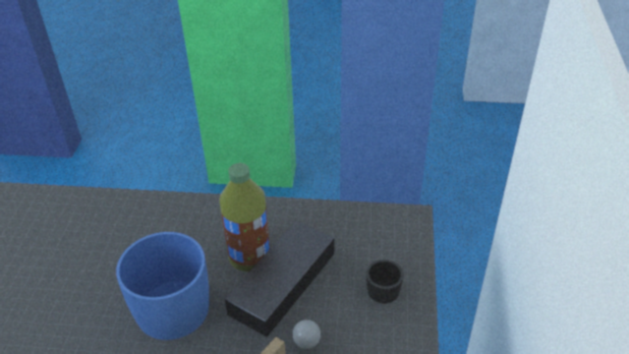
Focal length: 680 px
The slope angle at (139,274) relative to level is 86°.
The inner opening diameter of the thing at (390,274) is 1.9 inches.
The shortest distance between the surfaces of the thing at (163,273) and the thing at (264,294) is 1.0 inches.
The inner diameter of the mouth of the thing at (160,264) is 4.5 inches.
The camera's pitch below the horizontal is 43°.
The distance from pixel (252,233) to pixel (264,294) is 3.7 inches.
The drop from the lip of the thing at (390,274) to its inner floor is 1.3 inches.
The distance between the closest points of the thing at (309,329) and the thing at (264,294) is 1.3 inches.
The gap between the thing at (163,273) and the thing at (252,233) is 2.2 inches.
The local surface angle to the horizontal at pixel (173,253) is 87°.
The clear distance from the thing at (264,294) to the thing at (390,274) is 2.9 inches.
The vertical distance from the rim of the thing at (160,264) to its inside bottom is 4.0 inches.
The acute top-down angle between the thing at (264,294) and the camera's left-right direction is 57°.
